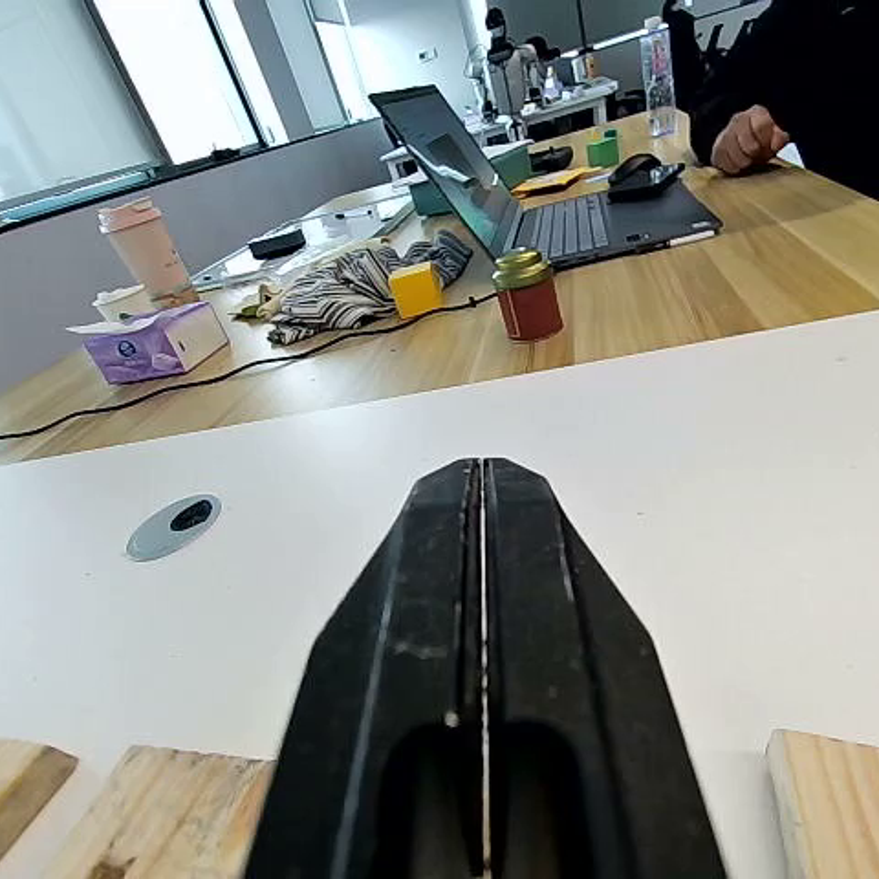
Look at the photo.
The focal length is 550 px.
Operator: Looking at the tissue box located at (x=165, y=343), how wide is it? Reply in plain English.
Robot: A gripper closing on the tissue box located at (x=165, y=343) needs an opening of about 74 millimetres.
Operator: Given the board located at (x=867, y=810) and the tissue box located at (x=165, y=343), return the one closer to the camera. Reply in plain English.
Robot: When the board located at (x=867, y=810) and the tissue box located at (x=165, y=343) are compared by distance to the camera, the closer is the board.
